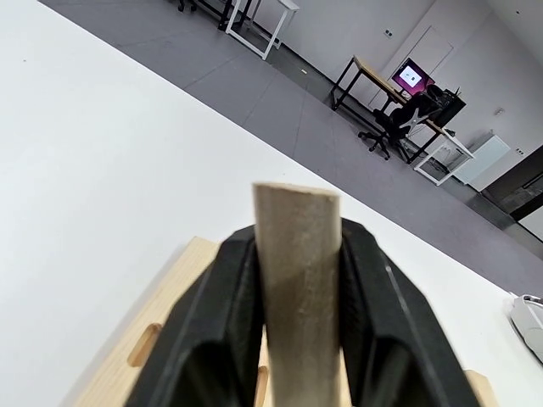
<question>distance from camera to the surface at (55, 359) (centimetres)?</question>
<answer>17.0 centimeters</answer>
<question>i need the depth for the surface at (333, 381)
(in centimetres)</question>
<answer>7.8 centimeters</answer>
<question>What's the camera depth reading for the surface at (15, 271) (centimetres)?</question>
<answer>18.9 centimeters</answer>
